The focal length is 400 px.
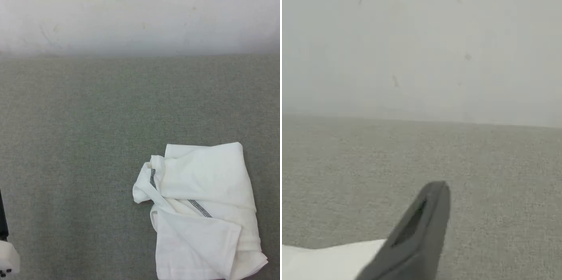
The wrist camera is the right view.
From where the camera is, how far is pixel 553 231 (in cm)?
32.5

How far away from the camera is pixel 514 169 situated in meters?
0.408

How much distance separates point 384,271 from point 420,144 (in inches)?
15.58

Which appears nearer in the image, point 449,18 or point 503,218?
point 503,218

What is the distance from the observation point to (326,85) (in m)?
0.724

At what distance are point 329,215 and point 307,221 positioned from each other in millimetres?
18

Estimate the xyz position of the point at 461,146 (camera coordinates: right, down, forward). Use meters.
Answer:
(0.045, 0.008, 0.463)

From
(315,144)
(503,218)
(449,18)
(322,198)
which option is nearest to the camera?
(503,218)

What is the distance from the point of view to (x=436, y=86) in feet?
2.165

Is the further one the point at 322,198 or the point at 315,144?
the point at 315,144

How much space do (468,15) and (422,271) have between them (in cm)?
54.0

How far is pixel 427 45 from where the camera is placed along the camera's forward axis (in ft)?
2.052

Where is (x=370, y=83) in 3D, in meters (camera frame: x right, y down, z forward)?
(-0.081, -0.094, 0.695)

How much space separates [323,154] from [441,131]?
0.134 metres

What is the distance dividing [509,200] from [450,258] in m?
0.084

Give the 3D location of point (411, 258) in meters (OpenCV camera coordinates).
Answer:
(-0.002, 0.024, 0.083)

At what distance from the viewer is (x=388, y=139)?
495mm

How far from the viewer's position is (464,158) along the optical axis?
439 millimetres

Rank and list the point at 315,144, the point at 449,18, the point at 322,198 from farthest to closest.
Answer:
the point at 449,18, the point at 315,144, the point at 322,198

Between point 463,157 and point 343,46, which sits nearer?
point 463,157

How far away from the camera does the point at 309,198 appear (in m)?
0.406

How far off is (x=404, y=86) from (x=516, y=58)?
192 mm

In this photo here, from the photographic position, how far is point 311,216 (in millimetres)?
385
